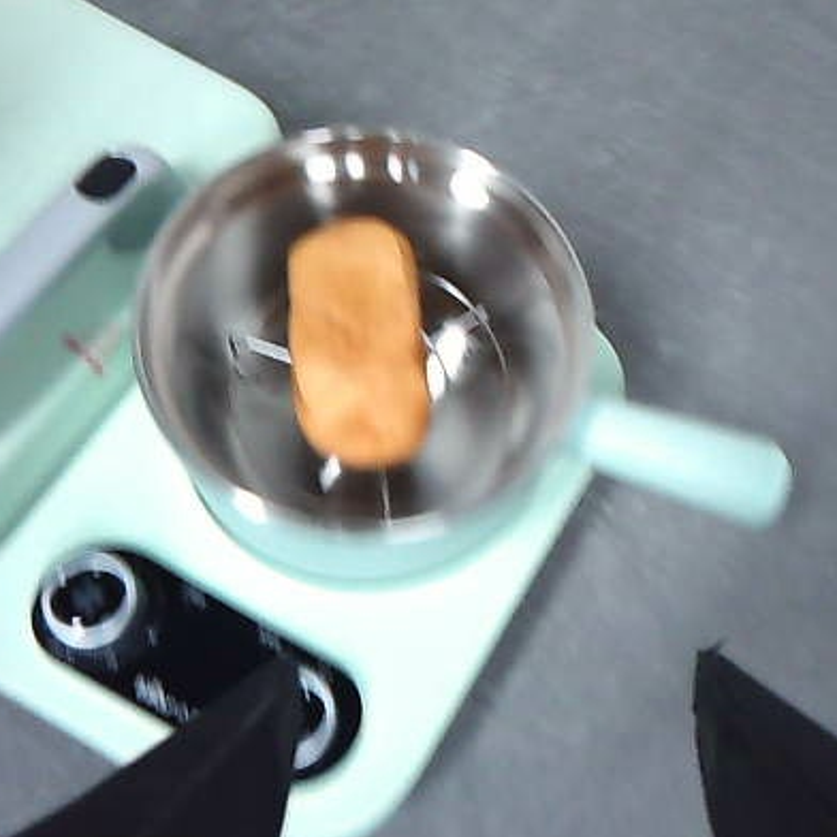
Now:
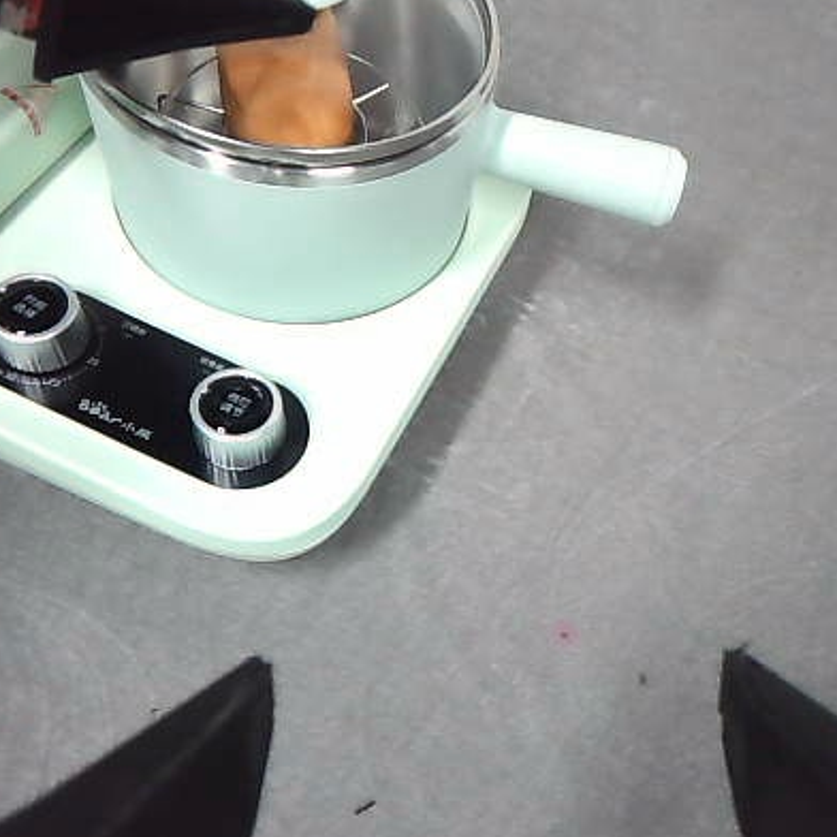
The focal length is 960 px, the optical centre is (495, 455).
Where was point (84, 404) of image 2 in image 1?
[139, 680]
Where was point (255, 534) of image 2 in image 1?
[308, 836]
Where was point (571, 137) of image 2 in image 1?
[660, 434]
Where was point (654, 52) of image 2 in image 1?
[773, 166]
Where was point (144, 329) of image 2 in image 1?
[204, 602]
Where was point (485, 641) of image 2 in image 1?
out of view
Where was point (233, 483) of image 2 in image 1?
hidden
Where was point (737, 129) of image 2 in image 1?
out of view
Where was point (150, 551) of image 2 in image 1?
hidden
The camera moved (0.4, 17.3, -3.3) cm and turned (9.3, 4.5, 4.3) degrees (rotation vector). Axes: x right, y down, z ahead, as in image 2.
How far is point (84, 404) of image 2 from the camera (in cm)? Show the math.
Same point in image 1: (139, 680)
Lens distortion: small
With the camera's turn undone = (139, 680) rotated by (-9.3, -4.5, -4.3) degrees = (53, 896)
Shift in y = 896 - 404 = 492 px
Pixels from centre = 896 - 455 = 441 px
Depth = (focal length * move down - pixels from centre * move ahead) / shift = (960 * 17.3 - 441 * (-3.3)) / 492 = (16608 - (-1455.3)) / 492 = 18063.3 / 492 = 36.7 cm
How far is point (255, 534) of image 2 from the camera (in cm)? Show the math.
Same point in image 1: (308, 836)
Lens distortion: small
With the camera's turn undone = (308, 836) rotated by (-9.3, -4.5, -4.3) degrees = (247, 1058)
Shift in y = 1058 - 534 = 524 px
Pixels from centre = 1058 - 455 = 603 px
Depth = (focal length * move down - pixels from centre * move ahead) / shift = (960 * 17.3 - 603 * (-3.3)) / 524 = (16608 - (-1989.9)) / 524 = 18597.9 / 524 = 35.5 cm
